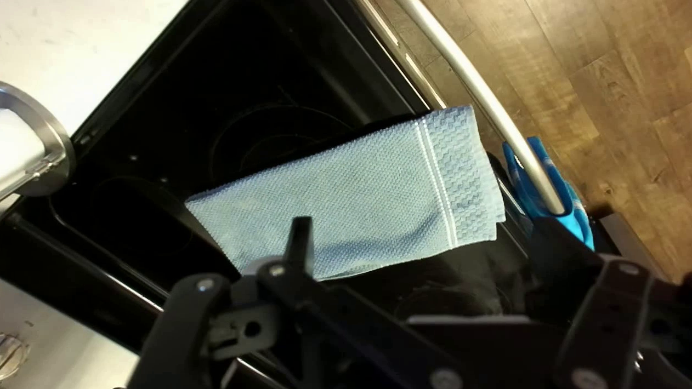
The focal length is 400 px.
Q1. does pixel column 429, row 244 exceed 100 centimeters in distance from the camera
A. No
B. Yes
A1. A.

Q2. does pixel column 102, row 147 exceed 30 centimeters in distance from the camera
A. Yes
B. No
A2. A.

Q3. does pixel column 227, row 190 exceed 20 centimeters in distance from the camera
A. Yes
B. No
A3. A.

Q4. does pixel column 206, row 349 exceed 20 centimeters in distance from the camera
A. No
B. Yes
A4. A.

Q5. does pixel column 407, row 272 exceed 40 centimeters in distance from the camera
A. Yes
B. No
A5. A.

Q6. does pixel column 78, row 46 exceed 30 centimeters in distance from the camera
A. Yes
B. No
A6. A.

